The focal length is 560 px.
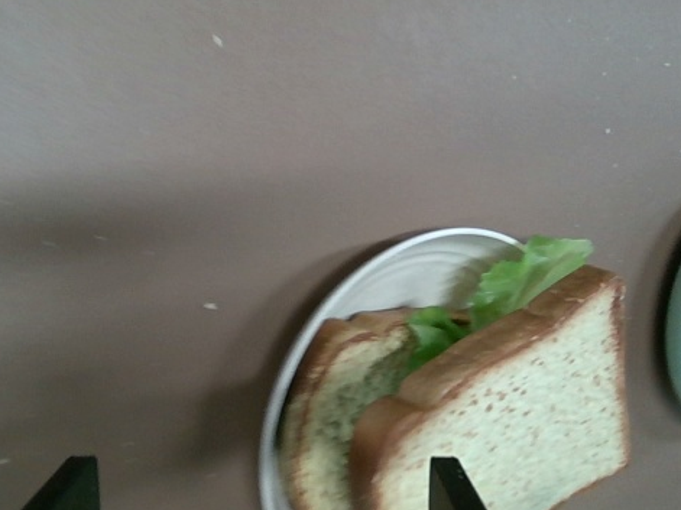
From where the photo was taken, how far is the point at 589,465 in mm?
282

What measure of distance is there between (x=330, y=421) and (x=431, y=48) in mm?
187

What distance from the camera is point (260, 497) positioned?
0.882 feet

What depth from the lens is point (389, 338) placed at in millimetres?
257

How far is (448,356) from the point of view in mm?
243

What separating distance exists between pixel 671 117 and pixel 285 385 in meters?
0.326

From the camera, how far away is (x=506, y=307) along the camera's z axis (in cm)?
27.2

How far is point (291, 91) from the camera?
0.805 feet

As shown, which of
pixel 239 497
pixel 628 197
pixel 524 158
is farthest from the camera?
pixel 628 197

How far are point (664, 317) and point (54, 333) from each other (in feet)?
1.350

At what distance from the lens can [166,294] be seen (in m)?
0.229

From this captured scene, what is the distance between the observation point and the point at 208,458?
0.823 ft

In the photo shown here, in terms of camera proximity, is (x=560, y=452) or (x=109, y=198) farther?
(x=560, y=452)

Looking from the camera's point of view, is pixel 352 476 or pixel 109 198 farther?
pixel 352 476

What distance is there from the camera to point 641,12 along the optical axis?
0.362 metres

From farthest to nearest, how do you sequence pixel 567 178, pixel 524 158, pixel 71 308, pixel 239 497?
pixel 567 178 → pixel 524 158 → pixel 239 497 → pixel 71 308

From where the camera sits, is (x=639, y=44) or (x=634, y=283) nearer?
(x=639, y=44)

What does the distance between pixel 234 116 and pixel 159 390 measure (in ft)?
0.397

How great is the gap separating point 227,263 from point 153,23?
0.330 ft

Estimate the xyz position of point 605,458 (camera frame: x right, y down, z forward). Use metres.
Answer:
(0.132, 0.102, 0.288)

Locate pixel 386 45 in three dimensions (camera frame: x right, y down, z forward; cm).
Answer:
(2.2, -9.9, 26.7)

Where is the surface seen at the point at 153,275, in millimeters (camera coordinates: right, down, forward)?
(-77, 8, 225)

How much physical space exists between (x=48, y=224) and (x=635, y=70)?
1.164 ft
